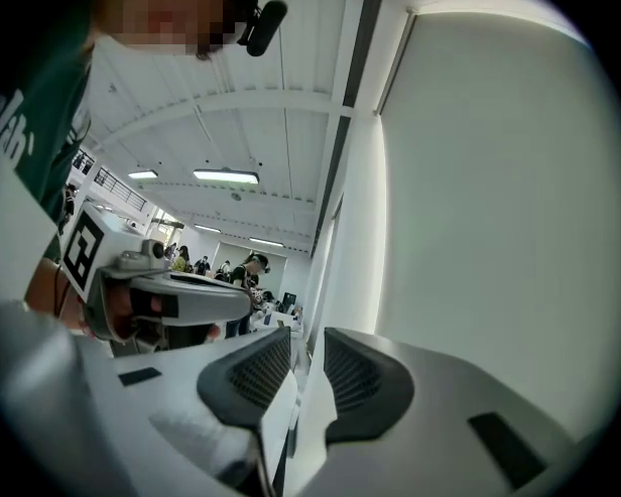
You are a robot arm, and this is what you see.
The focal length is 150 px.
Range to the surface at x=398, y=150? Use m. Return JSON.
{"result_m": 0.55}

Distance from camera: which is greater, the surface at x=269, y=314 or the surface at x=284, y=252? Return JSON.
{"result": "surface at x=284, y=252"}

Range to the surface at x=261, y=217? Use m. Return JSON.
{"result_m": 3.72}

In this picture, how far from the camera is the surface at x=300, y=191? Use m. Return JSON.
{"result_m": 2.50}

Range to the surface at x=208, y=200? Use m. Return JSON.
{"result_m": 3.28}

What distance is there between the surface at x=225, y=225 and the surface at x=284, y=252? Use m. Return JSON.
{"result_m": 2.07}

